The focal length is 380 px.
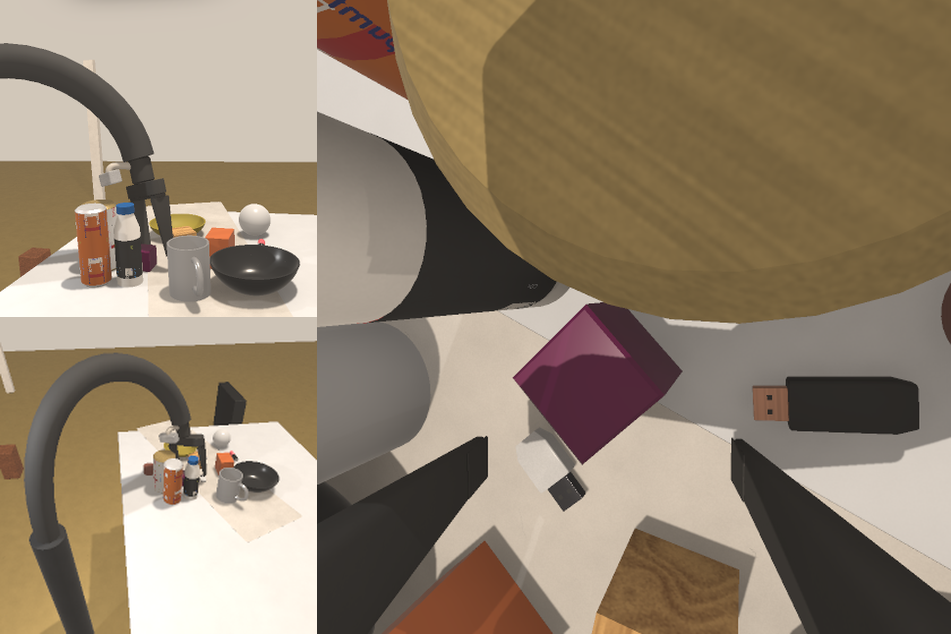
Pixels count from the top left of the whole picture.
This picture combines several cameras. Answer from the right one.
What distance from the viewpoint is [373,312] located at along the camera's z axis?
0.275 ft

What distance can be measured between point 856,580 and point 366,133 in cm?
12.6

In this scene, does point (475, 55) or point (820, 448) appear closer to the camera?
point (475, 55)

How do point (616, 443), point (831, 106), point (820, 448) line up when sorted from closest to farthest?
point (831, 106) → point (820, 448) → point (616, 443)

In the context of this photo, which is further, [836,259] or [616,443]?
[616,443]

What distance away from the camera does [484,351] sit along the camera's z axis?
0.178m

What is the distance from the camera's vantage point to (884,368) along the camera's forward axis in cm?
13.3

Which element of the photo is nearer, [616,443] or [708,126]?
[708,126]

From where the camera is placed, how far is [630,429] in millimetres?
160

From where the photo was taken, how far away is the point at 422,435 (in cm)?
19.1

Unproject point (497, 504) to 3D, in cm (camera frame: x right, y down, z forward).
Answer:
(-6.5, 8.9, 18.2)

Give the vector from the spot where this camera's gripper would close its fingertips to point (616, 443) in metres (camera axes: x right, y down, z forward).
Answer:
(0.002, 0.000, 0.017)

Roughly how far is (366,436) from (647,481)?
0.118 metres

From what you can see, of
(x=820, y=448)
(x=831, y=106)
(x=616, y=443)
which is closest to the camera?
(x=831, y=106)

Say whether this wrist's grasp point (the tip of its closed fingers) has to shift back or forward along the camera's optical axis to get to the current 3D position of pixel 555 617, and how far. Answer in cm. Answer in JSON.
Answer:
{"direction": "forward", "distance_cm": 3.2}

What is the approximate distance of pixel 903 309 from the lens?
0.130m

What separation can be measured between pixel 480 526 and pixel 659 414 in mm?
109

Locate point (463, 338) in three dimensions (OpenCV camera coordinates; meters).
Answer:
(-0.081, 0.010, 0.180)

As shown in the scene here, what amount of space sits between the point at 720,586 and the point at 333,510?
17.4cm

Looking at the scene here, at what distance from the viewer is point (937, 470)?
13.1 cm

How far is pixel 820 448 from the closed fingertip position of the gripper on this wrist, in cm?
7.8

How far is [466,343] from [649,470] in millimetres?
102

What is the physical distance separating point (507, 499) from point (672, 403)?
0.308ft

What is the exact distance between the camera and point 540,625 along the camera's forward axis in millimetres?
176

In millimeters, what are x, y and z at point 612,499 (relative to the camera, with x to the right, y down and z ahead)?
(-9, 79, 165)

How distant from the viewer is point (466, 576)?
6.56 inches
